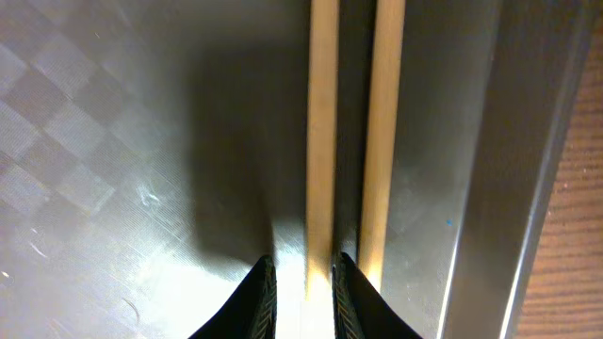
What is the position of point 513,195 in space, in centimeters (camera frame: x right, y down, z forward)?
(7.1, 0.9, 10.0)

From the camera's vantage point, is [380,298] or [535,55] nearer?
[380,298]

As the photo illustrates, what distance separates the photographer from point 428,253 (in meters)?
0.105

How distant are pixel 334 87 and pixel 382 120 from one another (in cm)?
1.7

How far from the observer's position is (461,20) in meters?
0.087

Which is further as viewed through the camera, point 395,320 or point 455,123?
point 455,123

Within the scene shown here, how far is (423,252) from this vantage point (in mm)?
105

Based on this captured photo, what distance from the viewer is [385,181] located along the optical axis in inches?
3.64

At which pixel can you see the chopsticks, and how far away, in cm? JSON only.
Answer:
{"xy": [321, 122], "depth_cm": 8.8}

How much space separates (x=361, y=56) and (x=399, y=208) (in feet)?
0.163

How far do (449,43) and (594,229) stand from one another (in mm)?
90

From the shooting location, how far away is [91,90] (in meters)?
0.085

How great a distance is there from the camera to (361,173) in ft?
0.314

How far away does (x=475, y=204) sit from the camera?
102mm

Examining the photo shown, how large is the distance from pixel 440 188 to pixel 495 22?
0.169 feet

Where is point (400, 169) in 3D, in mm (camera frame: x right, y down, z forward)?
(32, 0, 97)

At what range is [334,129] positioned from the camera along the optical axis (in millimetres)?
91

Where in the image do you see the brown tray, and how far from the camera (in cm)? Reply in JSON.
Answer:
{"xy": [498, 141], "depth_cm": 9.6}

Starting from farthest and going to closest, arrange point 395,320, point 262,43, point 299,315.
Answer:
point 299,315 > point 262,43 > point 395,320
